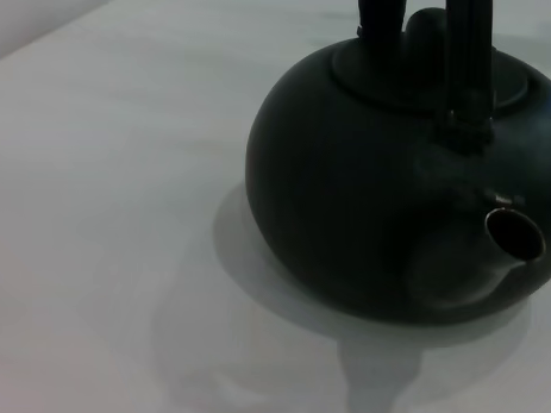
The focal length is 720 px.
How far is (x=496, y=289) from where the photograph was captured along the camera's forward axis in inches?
9.83

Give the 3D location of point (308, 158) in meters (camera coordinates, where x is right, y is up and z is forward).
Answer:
(0.012, 0.017, 0.257)

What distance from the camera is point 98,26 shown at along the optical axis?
0.54 meters

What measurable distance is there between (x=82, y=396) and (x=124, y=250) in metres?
0.08

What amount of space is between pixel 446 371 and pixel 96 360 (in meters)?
0.13

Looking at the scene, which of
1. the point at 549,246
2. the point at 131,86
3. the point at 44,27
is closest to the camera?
the point at 549,246

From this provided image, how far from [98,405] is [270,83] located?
0.27 metres

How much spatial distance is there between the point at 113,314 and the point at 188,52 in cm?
26.6

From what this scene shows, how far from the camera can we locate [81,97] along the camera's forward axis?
441 mm

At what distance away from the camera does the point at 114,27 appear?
21.21 inches

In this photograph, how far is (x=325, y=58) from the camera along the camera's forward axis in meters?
0.28

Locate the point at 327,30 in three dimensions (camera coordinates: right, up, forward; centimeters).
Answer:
(4.0, 13.4, 55.0)

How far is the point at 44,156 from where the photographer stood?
0.38 meters

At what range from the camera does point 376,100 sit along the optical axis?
0.824 ft

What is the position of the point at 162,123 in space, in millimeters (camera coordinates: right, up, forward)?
(-66, 49, 419)

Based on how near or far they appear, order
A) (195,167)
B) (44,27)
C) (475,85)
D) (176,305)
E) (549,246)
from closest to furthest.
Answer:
(475,85), (549,246), (176,305), (195,167), (44,27)

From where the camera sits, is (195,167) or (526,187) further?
(195,167)

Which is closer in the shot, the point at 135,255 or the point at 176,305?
the point at 176,305

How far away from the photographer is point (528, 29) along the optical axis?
56.5 cm

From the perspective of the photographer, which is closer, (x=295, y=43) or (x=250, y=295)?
(x=250, y=295)

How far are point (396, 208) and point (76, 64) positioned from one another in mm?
315

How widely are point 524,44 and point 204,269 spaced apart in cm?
34.5

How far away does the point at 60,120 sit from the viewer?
0.42 m
